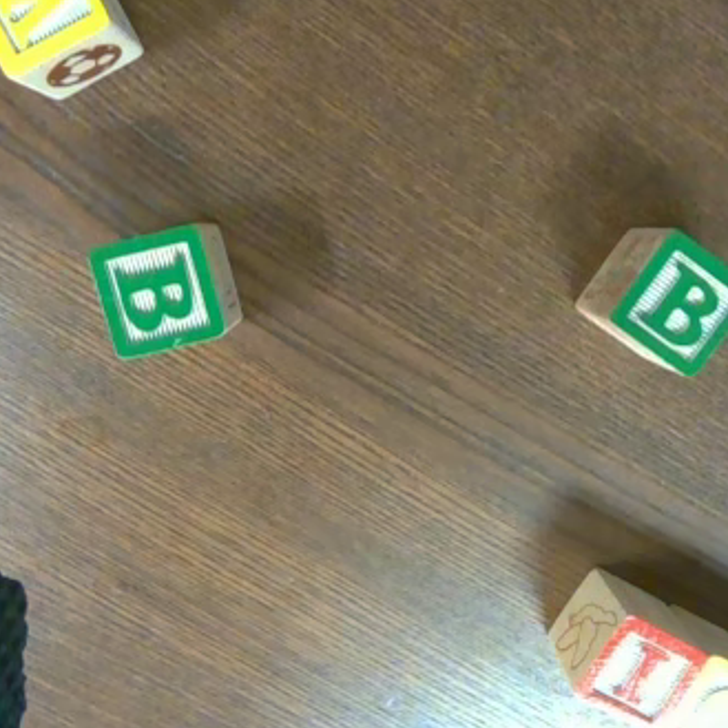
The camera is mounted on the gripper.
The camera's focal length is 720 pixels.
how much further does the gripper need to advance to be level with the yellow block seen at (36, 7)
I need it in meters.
Roughly 0.122 m.

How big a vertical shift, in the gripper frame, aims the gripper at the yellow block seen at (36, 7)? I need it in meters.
That's 0.071 m up, gripper frame.

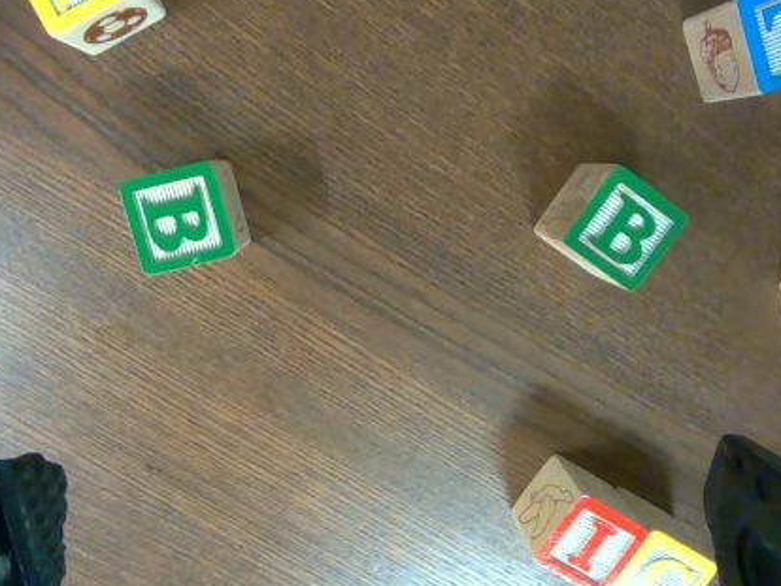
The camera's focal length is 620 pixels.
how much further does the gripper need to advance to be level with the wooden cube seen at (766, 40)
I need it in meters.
Roughly 0.125 m.

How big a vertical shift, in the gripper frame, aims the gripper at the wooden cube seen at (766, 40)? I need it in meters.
That's 0.053 m up, gripper frame.

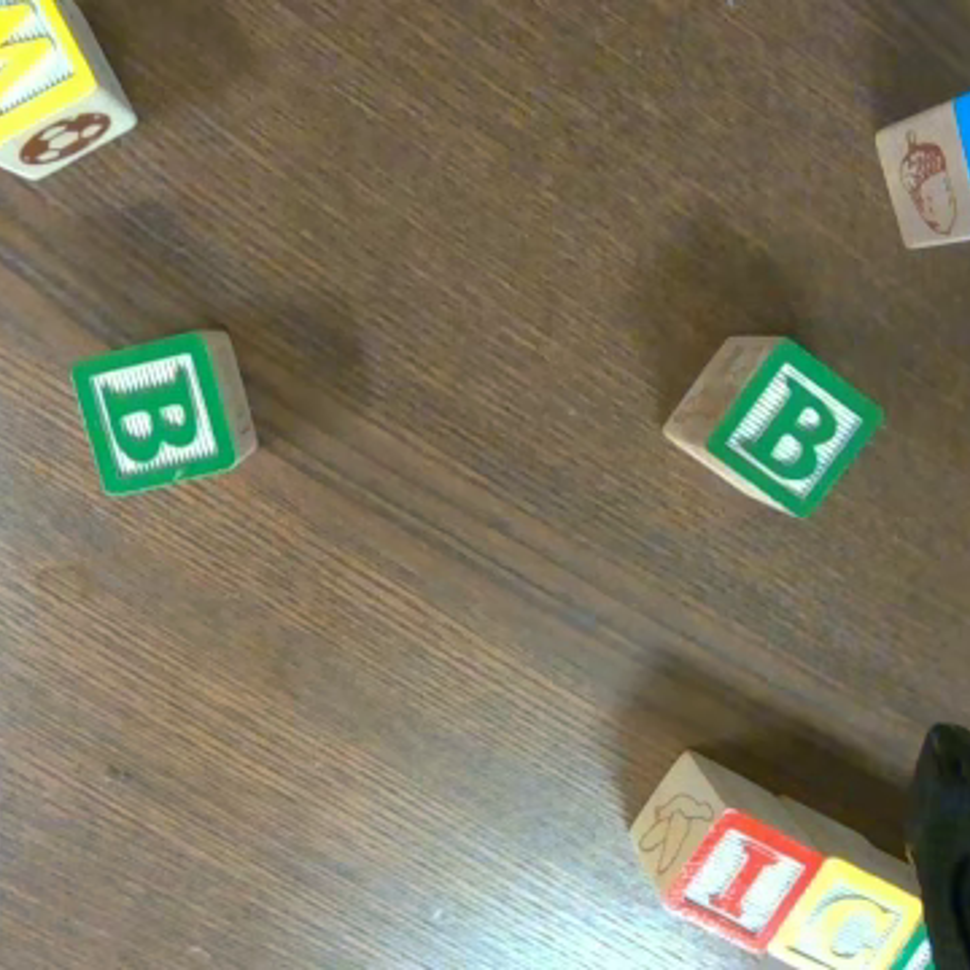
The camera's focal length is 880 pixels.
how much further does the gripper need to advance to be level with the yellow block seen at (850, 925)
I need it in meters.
Roughly 0.073 m.

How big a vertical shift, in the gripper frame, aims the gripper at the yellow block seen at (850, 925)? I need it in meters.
That's 0.118 m down, gripper frame.

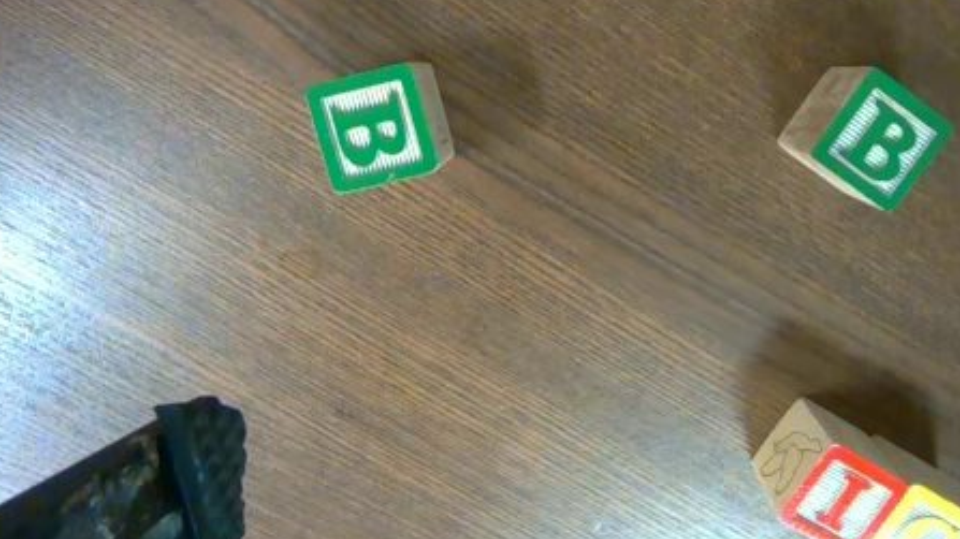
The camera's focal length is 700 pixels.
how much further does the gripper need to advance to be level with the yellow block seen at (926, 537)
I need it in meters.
Roughly 0.073 m.

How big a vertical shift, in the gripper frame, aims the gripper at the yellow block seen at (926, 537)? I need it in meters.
That's 0.119 m down, gripper frame.

